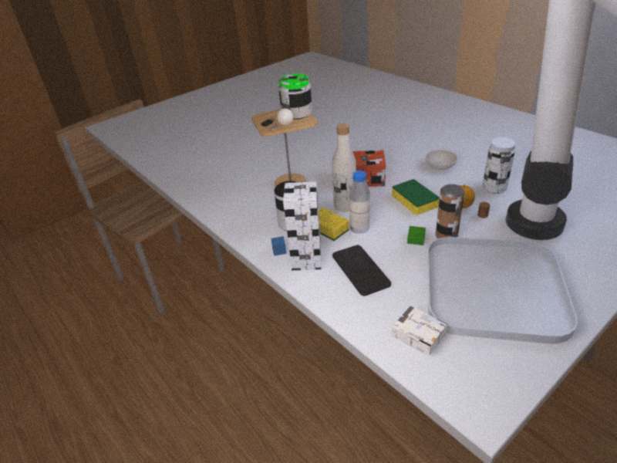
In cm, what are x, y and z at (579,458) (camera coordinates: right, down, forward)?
(92.5, 77.5, 163.3)

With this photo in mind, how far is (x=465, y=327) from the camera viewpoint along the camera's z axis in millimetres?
902

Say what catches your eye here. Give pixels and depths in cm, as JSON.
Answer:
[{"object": "block", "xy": [278, 245], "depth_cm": 112.5}, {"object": "box", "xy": [302, 225], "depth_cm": 101.6}, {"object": "jar", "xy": [295, 95], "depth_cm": 122.2}]

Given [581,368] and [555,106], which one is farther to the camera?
[581,368]

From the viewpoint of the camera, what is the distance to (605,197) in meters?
1.24

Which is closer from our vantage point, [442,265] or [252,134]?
[442,265]

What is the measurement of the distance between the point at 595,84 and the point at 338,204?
900mm

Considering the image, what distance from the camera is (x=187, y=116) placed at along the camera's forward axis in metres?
1.84

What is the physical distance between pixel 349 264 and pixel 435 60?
44.67 inches

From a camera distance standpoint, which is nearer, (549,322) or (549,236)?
(549,322)

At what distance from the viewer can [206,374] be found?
2.01 m

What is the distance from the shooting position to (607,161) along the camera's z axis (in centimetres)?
137.4

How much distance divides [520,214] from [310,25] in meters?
1.58

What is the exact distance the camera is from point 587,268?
1034mm

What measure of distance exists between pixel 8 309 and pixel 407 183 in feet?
7.10

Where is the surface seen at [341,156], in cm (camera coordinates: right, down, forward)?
(8.0, -18.4, 117.4)

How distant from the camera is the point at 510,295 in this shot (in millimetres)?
985

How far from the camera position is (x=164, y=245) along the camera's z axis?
2746mm
